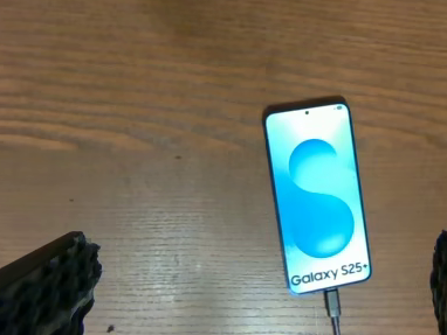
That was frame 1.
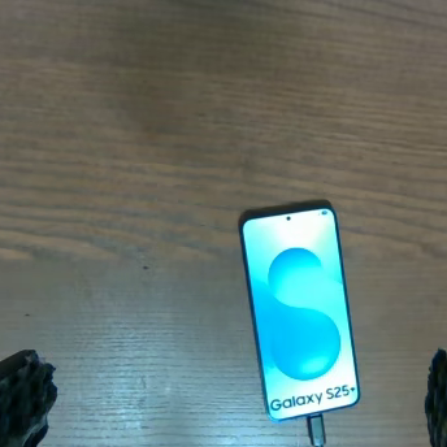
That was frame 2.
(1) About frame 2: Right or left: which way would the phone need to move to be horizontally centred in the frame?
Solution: left
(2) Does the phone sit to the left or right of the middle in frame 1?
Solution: right
